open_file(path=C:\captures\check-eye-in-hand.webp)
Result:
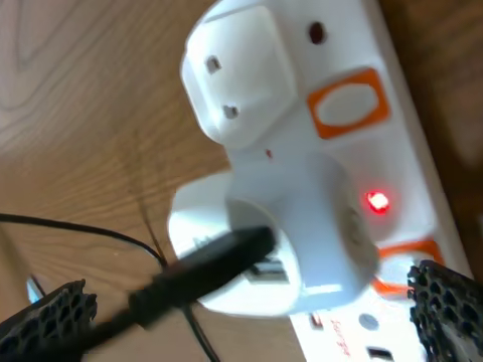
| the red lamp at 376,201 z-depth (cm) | 10.1 |
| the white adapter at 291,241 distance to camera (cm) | 8.2 |
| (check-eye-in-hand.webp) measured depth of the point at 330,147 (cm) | 10.4 |
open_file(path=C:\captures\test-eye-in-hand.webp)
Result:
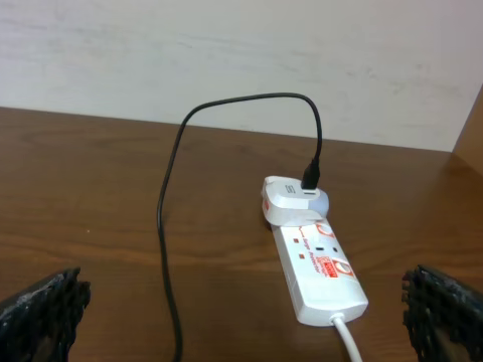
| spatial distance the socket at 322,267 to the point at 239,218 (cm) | 12.1 |
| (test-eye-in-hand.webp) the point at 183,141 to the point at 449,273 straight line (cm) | 41.3 |
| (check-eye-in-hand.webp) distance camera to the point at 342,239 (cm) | 8.0 |
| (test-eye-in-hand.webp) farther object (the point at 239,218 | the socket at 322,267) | point at 239,218 |
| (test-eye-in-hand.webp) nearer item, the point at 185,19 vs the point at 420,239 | point at 420,239 |
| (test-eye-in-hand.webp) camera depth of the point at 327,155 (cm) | 57.3 |
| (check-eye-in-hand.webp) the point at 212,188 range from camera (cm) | 10.1 |
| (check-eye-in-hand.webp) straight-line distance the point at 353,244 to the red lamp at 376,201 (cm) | 2.5 |
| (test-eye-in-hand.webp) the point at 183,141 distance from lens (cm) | 55.0 |
